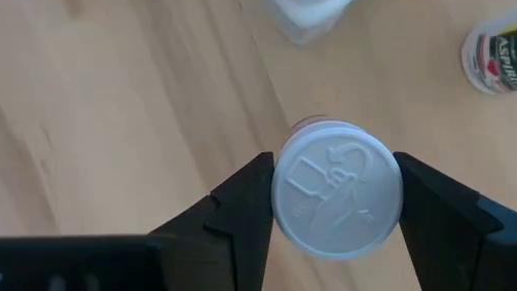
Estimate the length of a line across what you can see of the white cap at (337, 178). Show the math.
Real size ≈ 3.9 cm
Opposite edges: (337, 121), (337, 259)
Apparent size = 259 − 121 = 138 px
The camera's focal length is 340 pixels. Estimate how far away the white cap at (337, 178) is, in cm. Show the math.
Depth = focal length × real size ÷ apparent size = 340 × 3.9 ÷ 138 = 9.6 cm
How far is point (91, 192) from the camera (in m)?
0.246
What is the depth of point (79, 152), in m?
0.245
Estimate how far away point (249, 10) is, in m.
0.211
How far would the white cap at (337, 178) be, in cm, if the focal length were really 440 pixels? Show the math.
Depth = focal length × real size ÷ apparent size = 440 × 3.9 ÷ 138 = 12.4 cm
